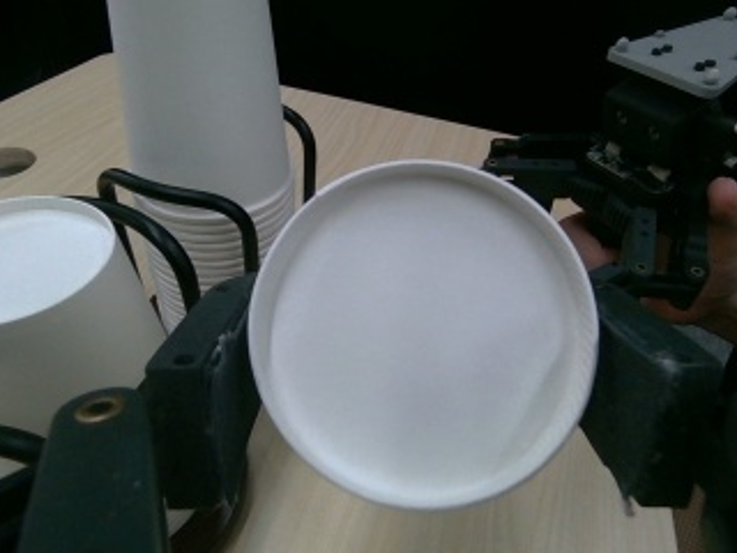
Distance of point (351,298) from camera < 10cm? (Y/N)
Y

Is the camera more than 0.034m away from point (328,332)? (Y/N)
Y

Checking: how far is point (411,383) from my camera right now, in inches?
Roughly 3.2in

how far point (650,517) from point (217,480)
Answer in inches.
Roughly 9.6in

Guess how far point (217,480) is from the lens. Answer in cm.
Roughly 7.4cm

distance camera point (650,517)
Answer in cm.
Roughly 23.9cm

